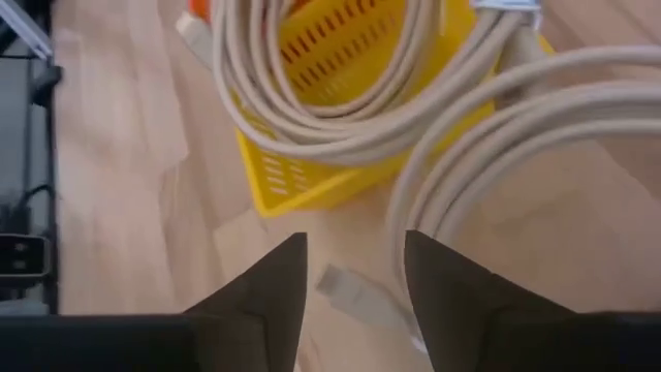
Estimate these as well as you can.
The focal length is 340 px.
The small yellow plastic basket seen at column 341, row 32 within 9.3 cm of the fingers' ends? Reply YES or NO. NO
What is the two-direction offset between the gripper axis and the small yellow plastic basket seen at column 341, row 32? 0.3 cm to the left; 7.3 cm up
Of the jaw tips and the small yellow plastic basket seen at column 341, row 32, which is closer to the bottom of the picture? the jaw tips
